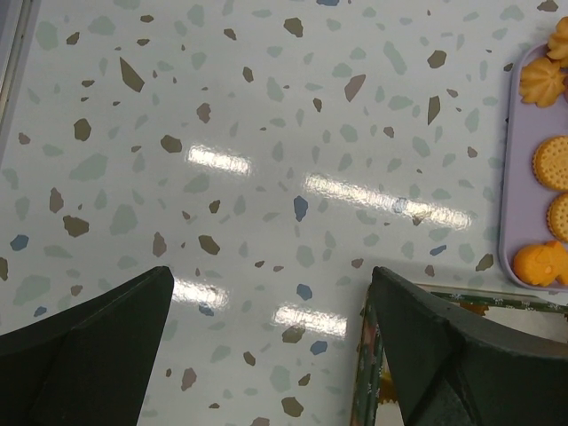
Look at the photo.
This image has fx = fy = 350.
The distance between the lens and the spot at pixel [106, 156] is 293 millimetres.
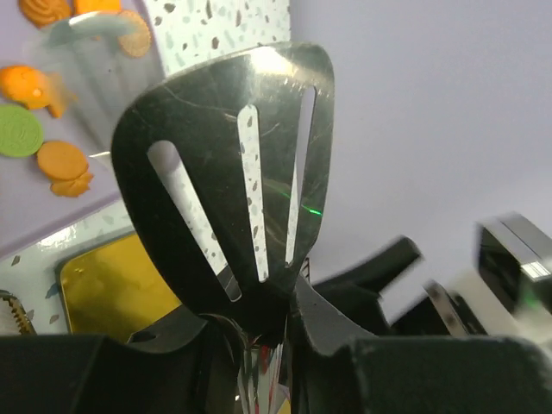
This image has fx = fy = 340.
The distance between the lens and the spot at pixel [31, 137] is 299 millimetres.
